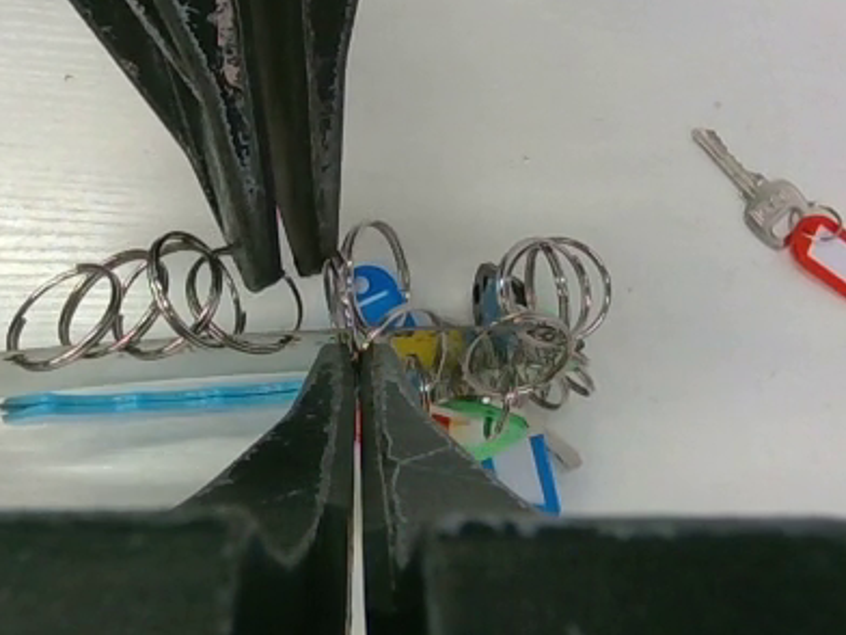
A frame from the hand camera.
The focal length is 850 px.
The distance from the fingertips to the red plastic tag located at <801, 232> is 0.22 m.
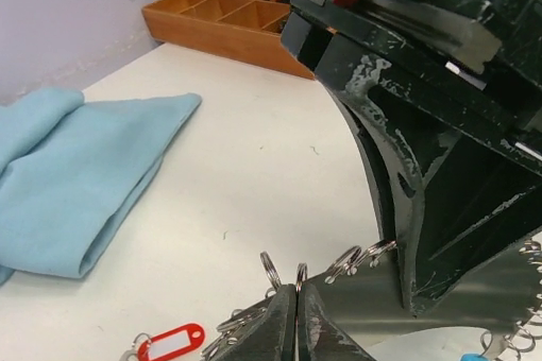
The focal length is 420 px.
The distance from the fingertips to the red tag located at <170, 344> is 0.18 m.
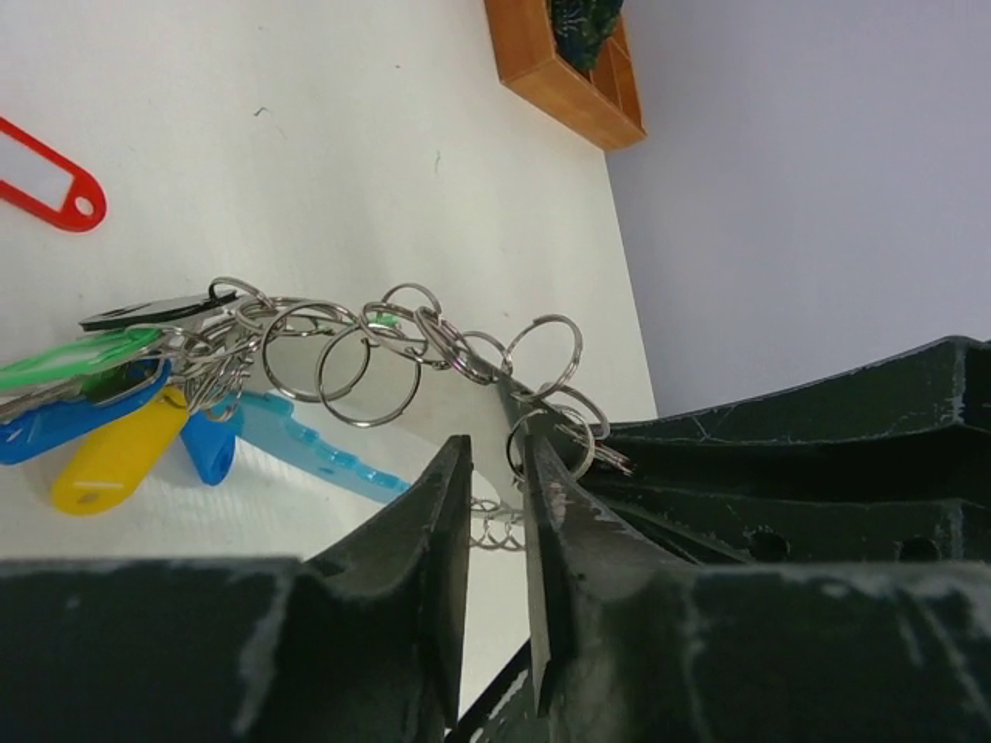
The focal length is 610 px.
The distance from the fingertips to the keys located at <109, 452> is 0.11 m.
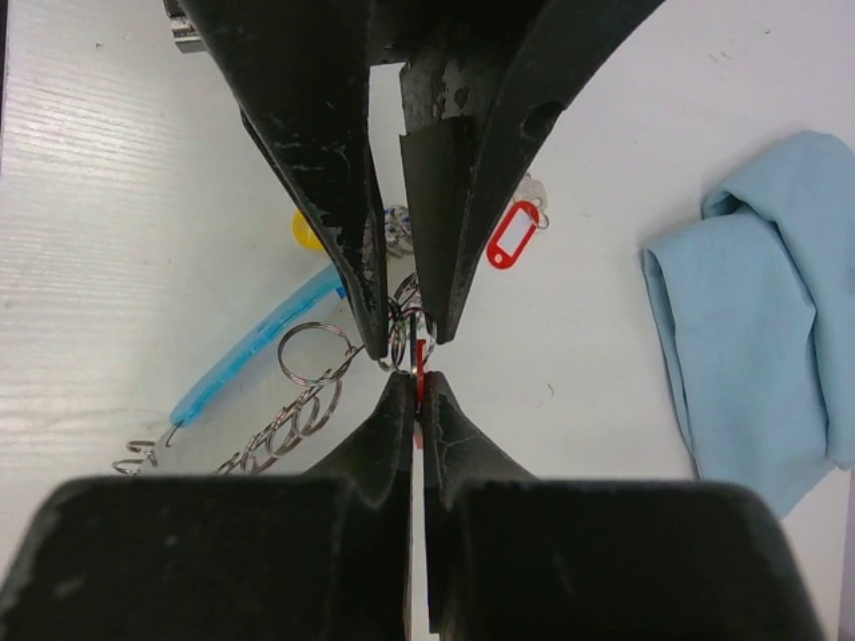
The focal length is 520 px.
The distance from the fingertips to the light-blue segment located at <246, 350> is 0.15 m.
